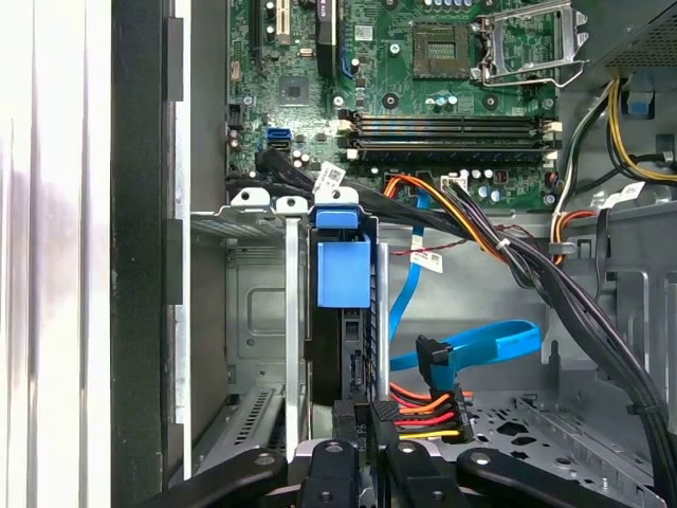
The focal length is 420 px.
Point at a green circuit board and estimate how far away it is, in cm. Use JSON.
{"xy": [278, 90], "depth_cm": 31.2}
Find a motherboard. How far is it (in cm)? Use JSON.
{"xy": [370, 87], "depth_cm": 31.2}
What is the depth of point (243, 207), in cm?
17.2
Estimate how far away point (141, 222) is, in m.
0.151
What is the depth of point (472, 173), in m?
0.300
